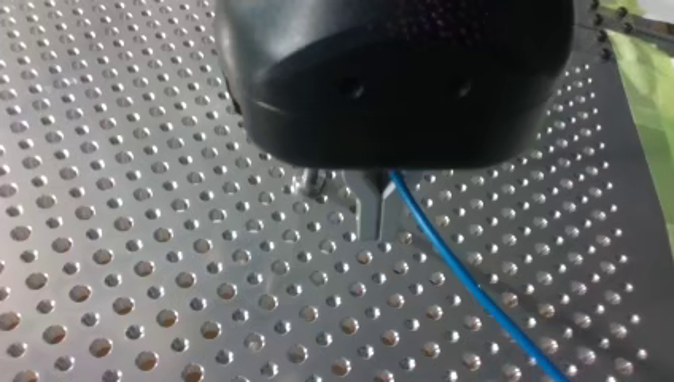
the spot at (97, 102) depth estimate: 28.7 cm
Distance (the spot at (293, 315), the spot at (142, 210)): 9.6 cm
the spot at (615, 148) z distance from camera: 35.1 cm
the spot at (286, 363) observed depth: 21.4 cm
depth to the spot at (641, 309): 26.8 cm
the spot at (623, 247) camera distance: 29.4 cm
